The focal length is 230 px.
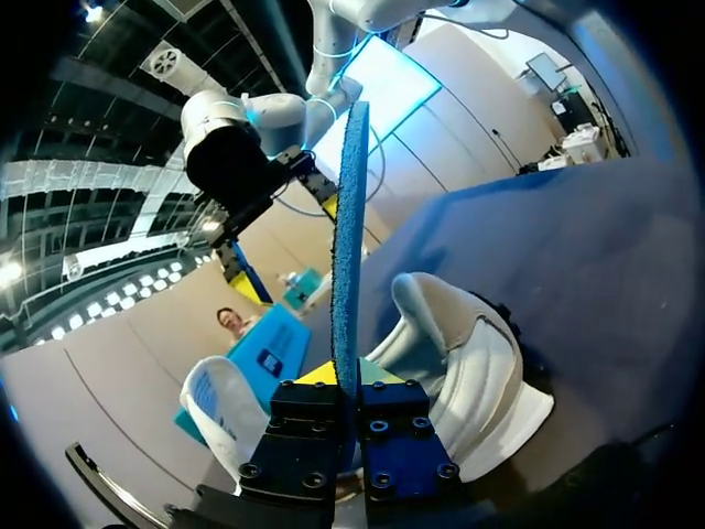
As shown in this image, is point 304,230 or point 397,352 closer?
point 397,352

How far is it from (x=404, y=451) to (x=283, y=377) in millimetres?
433

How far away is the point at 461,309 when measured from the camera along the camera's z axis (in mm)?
89

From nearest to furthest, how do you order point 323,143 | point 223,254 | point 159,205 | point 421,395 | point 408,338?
point 421,395
point 408,338
point 223,254
point 323,143
point 159,205

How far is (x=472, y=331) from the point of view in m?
0.084

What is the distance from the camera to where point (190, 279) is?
7.187 feet

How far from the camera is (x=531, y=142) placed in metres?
1.598

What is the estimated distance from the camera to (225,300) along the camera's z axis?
7.796ft

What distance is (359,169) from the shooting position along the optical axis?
0.071m

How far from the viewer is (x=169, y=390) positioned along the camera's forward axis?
1276mm

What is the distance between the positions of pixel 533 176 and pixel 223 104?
0.520 metres

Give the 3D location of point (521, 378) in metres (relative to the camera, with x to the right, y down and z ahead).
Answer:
(0.090, 0.057, 0.088)

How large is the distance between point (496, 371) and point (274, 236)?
2.499 m

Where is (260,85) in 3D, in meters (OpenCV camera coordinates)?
(-2.292, -4.710, 4.219)

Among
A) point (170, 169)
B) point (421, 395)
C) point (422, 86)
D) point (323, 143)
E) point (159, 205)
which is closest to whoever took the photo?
point (421, 395)

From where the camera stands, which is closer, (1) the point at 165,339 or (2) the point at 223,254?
(2) the point at 223,254

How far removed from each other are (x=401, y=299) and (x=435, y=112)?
2.321 m

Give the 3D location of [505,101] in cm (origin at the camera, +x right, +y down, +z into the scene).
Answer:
(157.8, -171.7, 150.5)

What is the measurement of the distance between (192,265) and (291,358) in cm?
755.6

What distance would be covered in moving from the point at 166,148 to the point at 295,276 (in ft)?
18.379

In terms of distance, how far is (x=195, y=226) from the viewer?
6053mm

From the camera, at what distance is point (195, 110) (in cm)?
21.3

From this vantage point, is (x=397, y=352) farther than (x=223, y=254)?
No
